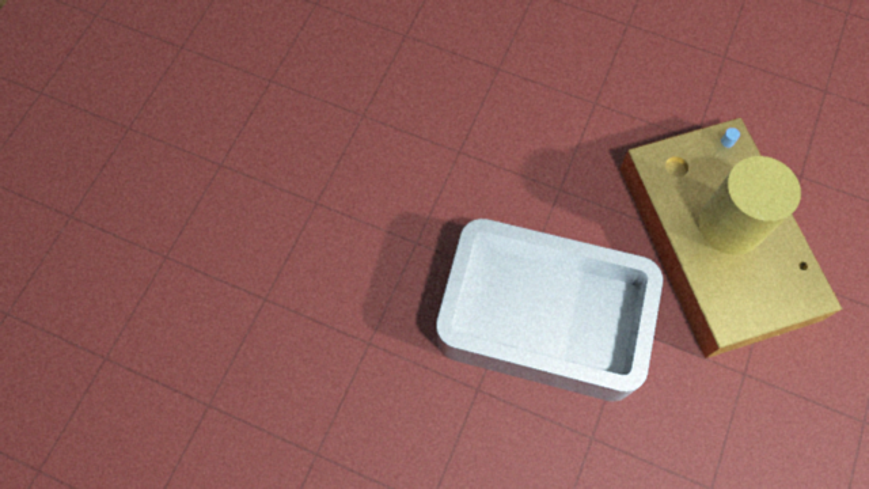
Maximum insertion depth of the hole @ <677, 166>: 4 millimetres
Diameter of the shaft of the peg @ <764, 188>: 29 millimetres
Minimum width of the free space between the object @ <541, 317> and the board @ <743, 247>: 12 millimetres
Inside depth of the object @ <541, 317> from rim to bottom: 19 millimetres
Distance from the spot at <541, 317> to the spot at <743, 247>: 92 millimetres
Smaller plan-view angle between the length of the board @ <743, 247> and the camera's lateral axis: 73 deg
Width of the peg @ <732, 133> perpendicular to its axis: 6 millimetres
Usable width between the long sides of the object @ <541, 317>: 48 millimetres
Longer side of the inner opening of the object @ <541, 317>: 77 millimetres
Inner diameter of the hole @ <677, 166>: 11 millimetres
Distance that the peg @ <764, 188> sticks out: 38 millimetres
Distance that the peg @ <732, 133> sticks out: 7 millimetres
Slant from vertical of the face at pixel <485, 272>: 90 deg
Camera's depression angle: 69 deg
